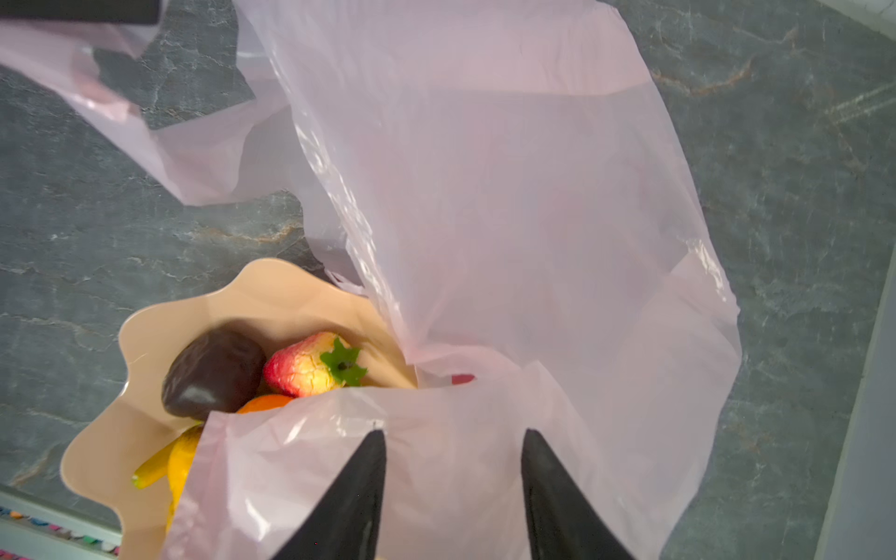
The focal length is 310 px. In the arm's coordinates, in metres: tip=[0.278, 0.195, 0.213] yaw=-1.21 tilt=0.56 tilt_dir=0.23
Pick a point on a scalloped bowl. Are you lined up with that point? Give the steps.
Scalloped bowl: pixel (275, 304)
Going straight down, the gripper lands at: (432, 352)
Gap right in the image ≈ -0.125 m
Gap up in the image ≈ 0.041 m
Image right, in the arm's axes = (cos(yaw), sin(yaw)) = (cos(-1.21), sin(-1.21)) = (0.353, -0.936)
Image up, in the arm's axes = (-sin(yaw), cos(yaw)) = (0.936, 0.353)
Move = gap right * image right + gap up * image up = -0.125 * (0.353, -0.936) + 0.041 * (0.936, 0.353) = (-0.006, 0.131) m
Goal = tip + move = (0.278, 0.195) + (-0.006, 0.131) = (0.272, 0.326) m
Distance to move = sqrt((-0.006)^2 + 0.131^2) = 0.131 m
Lined up (within 0.02 m)? 0.131 >= 0.02, so no
